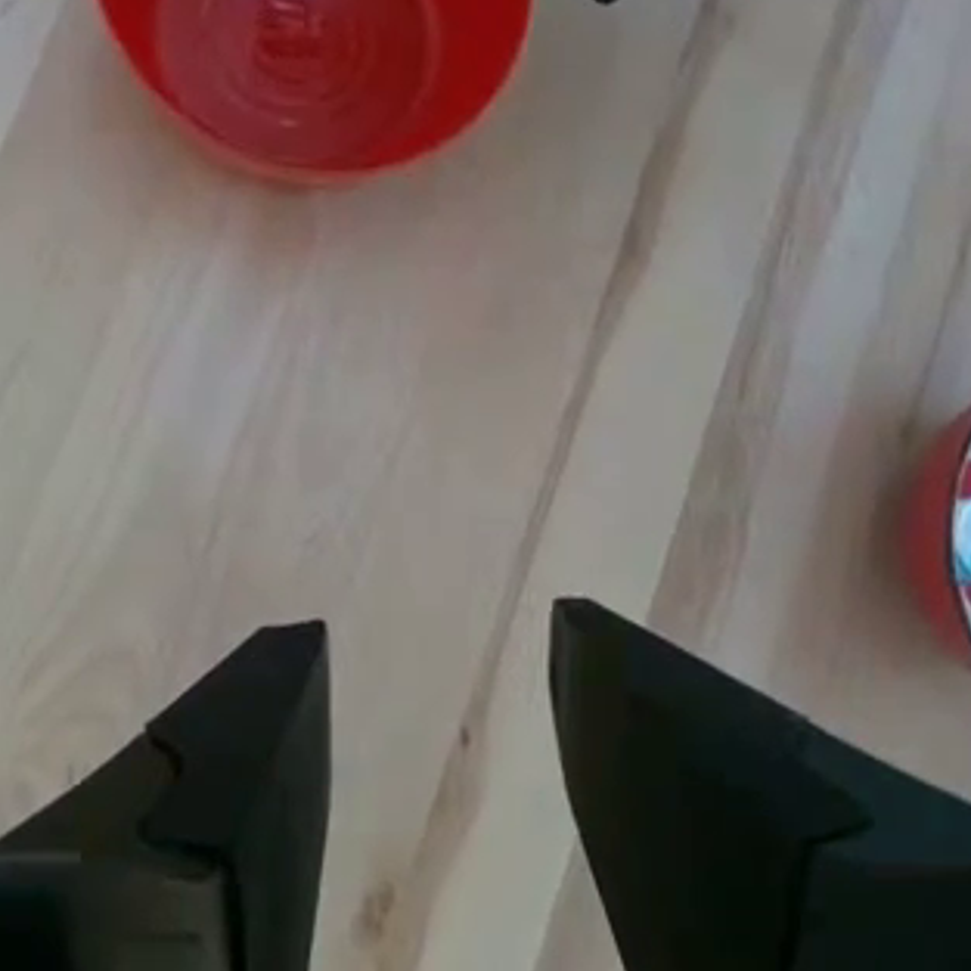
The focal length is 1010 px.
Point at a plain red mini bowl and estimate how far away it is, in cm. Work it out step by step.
Location: (317, 10)
Edges: (116, 37), (522, 37)
Apparent size = 522 - 116 = 406 px
Actual size: about 11.4 cm
Distance = focal length * actual size / apparent size = 1010 * 11.4 / 406 = 28.4 cm
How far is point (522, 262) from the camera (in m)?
0.315
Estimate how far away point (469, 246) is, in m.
0.312
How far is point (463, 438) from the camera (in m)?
0.308
